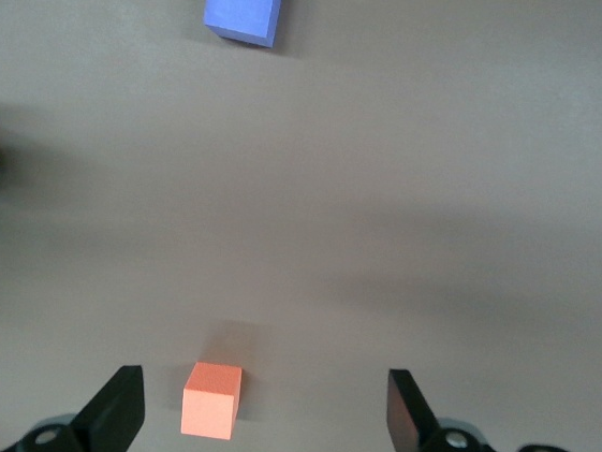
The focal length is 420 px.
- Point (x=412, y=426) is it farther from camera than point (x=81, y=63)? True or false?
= false
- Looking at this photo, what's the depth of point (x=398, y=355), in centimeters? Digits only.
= 52.9
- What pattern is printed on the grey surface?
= None; the surface is plain
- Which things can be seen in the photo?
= A blue block, an orange block, black gripper fingers and a plain grey surface
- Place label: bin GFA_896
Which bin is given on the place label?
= GFA_896
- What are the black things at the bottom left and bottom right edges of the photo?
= Gripper fingers
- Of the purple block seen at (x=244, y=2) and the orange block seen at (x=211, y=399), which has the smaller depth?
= purple block
